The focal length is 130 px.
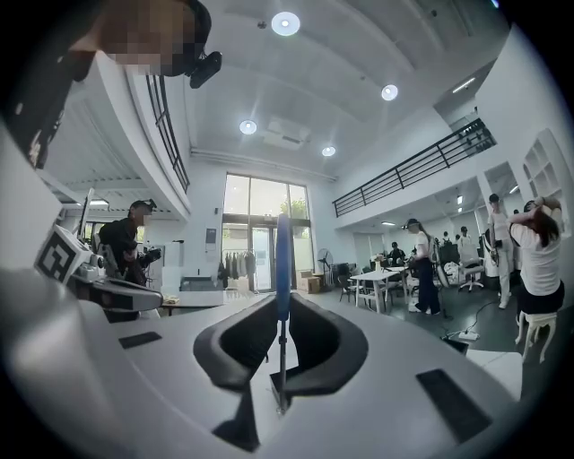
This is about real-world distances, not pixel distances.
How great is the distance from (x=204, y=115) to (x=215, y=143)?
119.7 centimetres

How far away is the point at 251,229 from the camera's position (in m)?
4.566

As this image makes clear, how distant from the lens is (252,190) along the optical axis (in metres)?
4.927

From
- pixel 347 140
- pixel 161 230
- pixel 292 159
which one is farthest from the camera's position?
pixel 292 159

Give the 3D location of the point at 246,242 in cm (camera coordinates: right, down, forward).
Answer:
(-130.8, 54.9, 437.3)

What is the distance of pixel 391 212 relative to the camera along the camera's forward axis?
382.4cm

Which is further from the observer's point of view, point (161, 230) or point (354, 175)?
point (354, 175)

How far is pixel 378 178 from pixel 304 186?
303.7 cm

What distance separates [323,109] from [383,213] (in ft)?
12.675

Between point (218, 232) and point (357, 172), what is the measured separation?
18.344 ft

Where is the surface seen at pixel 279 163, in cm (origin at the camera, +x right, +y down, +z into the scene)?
(-24.1, -245.9, 502.9)

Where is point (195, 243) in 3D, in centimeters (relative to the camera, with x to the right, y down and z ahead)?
(-263.1, 50.7, 349.2)

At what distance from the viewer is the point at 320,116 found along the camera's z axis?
356.3 cm

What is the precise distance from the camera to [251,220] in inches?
182.88

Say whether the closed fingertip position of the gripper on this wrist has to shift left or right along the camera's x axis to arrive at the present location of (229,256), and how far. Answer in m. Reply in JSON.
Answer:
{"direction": "left", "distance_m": 1.648}

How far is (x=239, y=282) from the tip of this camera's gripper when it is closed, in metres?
4.369

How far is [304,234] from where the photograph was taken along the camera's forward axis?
17.805 feet

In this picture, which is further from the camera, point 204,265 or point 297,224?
point 297,224

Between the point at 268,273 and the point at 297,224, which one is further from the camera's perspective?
the point at 297,224

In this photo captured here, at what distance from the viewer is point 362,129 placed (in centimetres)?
393.8

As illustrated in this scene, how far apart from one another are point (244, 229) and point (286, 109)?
402.5 cm

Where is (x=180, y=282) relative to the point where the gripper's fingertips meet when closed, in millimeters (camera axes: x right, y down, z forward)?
(-2622, 1376, 2640)

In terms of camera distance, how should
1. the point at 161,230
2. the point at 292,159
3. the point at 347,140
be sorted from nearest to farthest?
the point at 161,230 < the point at 347,140 < the point at 292,159

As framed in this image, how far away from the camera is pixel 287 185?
18.706ft

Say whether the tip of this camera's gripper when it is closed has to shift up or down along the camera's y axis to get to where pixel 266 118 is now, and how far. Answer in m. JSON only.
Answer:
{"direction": "up", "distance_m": 3.392}

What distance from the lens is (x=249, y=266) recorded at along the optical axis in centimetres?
385.8

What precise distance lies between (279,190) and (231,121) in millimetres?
3063
